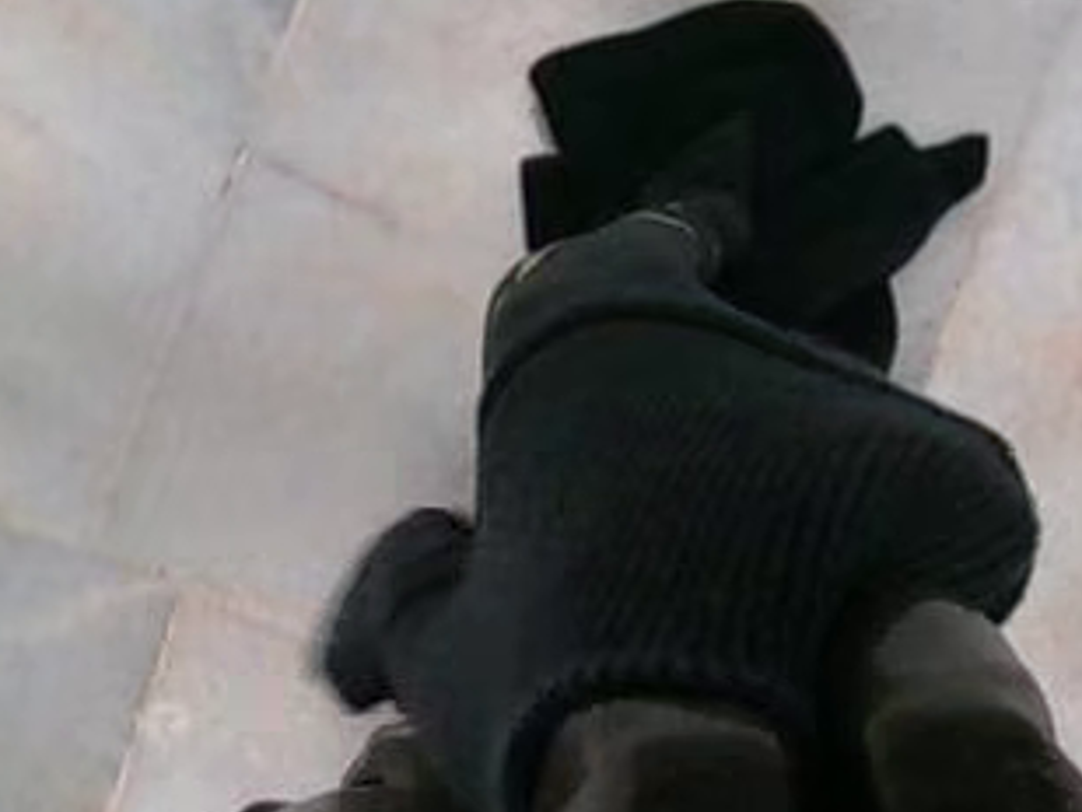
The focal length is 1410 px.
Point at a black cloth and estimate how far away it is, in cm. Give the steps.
Pixel: (740, 85)
Edge pixels: (533, 81), (937, 219)
Size in the image = √((937 − 533)² + (219 − 81)²) = 427 px
Physical size ≈ 18.1 cm
Distance = focal length × physical size ÷ size in the image = 1410 × 18.1 ÷ 427 = 59.8 cm
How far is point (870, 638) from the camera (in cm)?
8.8
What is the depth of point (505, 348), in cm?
14.5
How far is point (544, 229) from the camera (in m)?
0.594
